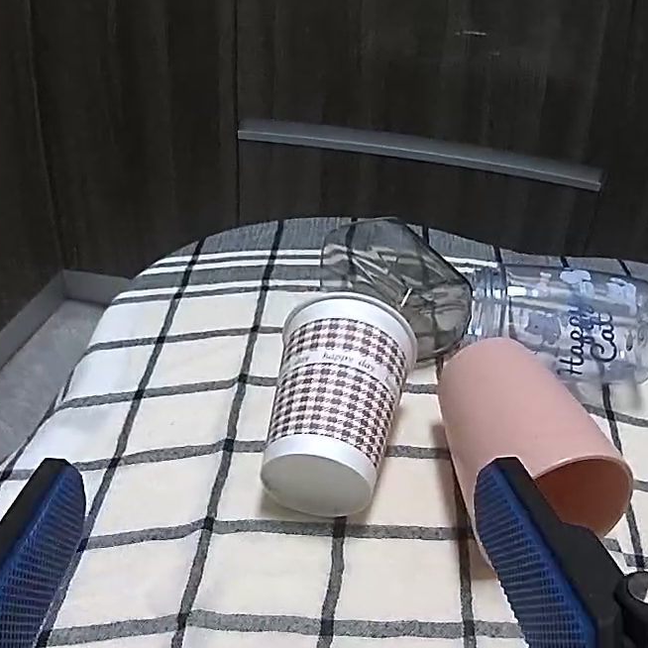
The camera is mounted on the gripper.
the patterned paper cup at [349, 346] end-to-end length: 10.9 cm
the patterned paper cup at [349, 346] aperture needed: 5.6 cm
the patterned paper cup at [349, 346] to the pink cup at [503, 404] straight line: 7.7 cm
